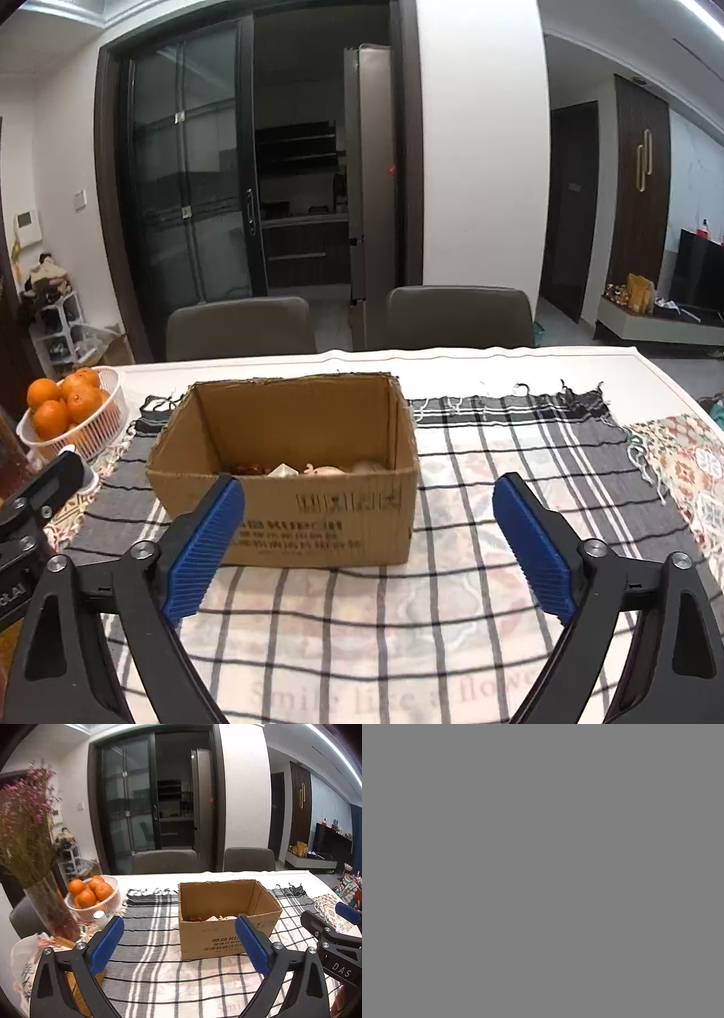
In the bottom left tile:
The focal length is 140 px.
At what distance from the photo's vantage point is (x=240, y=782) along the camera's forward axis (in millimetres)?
1125

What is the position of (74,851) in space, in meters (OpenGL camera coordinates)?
(-1.379, 0.346, -1.421)

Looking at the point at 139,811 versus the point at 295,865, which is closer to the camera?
the point at 139,811

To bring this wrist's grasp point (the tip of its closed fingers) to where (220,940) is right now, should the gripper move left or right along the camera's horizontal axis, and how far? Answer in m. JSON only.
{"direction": "right", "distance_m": 0.090}

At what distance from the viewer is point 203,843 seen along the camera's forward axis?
67.80 inches

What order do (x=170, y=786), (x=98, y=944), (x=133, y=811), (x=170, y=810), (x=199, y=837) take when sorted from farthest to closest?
(x=170, y=810) → (x=170, y=786) → (x=199, y=837) → (x=133, y=811) → (x=98, y=944)

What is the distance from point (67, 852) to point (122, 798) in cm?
97.3

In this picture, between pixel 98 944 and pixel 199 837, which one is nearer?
pixel 98 944

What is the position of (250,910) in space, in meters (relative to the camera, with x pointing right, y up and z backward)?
(0.230, -0.107, -0.402)

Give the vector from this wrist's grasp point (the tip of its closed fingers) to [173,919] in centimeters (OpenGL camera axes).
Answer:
(-1.8, -10.5, -32.5)

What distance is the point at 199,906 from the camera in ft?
1.33

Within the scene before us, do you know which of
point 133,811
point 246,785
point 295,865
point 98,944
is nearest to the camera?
point 98,944

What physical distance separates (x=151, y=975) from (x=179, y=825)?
331.4 cm

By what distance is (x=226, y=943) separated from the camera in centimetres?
27.9

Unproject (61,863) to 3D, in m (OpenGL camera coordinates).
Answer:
(-1.585, 0.196, -1.359)

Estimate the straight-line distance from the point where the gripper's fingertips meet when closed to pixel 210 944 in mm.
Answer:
199

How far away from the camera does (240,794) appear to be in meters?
1.19

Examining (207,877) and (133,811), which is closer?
(207,877)

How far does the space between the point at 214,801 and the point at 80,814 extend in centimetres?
165.0

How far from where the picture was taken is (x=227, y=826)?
54.22 inches

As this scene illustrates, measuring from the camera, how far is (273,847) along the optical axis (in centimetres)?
273.6

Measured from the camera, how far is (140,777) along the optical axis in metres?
1.22

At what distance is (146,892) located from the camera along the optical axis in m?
0.61

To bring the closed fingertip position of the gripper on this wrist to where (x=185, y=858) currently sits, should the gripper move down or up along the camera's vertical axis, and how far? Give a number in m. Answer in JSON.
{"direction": "up", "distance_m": 0.141}

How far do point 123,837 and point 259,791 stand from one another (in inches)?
67.55

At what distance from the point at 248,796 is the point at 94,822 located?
181.6 cm

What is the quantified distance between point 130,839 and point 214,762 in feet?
4.49
